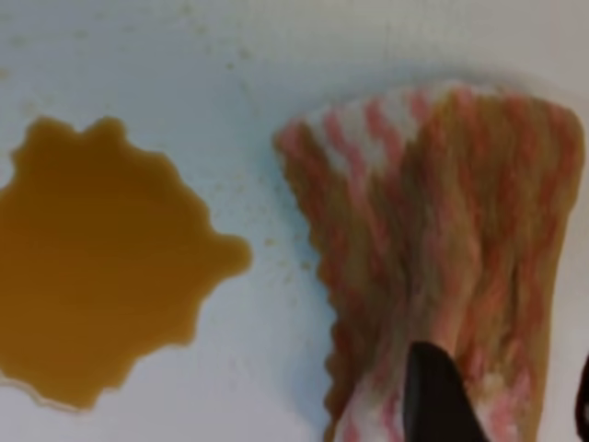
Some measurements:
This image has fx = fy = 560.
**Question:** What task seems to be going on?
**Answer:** A brown spill seems to be getting wiped up with a cloth.

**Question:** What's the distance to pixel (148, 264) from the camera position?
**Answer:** ~195 millimetres

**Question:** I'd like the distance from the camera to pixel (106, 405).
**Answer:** ~193 millimetres

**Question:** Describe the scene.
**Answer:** A brown liquid puddle lies on a pale surface, with small droplets scattered nearby. To its right is a pink-and-white striped cloth that is heavily stained brown. Dark gripper fingers show at the bottom and right edges.

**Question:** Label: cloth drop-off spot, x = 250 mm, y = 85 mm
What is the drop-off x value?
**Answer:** 250 mm

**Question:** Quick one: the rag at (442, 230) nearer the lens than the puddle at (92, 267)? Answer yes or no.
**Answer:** Yes

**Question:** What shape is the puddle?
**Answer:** It is an irregular blob with a wavy, lobed edge.

